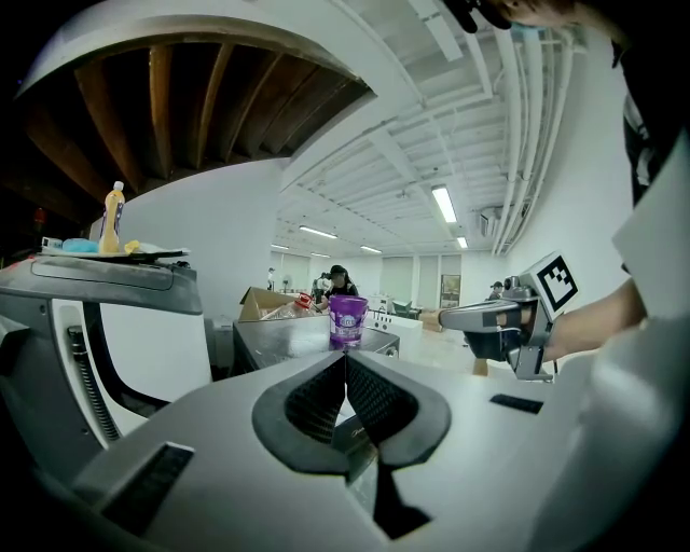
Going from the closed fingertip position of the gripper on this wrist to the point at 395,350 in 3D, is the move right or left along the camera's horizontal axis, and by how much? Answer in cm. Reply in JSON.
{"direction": "right", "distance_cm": 20.8}

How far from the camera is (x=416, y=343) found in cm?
319.7

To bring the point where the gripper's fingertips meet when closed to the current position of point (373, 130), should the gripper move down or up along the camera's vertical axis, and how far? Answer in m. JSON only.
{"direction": "up", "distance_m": 1.284}

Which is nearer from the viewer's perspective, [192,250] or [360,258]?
[192,250]

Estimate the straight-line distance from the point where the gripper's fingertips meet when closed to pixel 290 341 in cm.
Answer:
53.6

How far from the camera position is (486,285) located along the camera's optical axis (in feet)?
13.325

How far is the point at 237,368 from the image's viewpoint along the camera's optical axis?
22.61 inches

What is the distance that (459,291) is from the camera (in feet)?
15.045

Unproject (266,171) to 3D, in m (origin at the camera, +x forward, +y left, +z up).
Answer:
(1.571, 0.879, 1.164)

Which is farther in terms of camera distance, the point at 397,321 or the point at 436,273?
the point at 436,273

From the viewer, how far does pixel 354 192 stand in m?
2.703

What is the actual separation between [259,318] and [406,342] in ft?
9.611

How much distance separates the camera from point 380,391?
7.4cm

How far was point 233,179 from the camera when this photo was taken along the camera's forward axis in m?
1.294

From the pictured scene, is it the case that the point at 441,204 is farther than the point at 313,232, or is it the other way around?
the point at 313,232

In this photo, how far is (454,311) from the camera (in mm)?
181

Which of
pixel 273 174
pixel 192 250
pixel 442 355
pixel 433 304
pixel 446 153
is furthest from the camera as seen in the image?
pixel 433 304

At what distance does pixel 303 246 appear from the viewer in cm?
507.6

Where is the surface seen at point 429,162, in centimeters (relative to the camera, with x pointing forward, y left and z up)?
(170.6, -108.8, 143.7)

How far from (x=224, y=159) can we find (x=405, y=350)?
3945mm

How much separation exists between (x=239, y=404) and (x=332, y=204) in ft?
11.301

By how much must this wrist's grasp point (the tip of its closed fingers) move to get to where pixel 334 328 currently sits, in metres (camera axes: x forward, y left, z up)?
(0.521, 0.047, -0.162)

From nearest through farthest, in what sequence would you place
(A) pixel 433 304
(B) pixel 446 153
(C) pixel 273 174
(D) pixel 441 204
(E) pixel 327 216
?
1. (B) pixel 446 153
2. (C) pixel 273 174
3. (D) pixel 441 204
4. (E) pixel 327 216
5. (A) pixel 433 304

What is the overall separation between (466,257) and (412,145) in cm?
447.8

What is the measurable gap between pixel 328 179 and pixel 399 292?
13.986 feet

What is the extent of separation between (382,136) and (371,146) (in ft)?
1.099

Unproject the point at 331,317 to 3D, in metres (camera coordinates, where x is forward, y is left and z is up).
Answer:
(0.648, 0.052, -0.175)
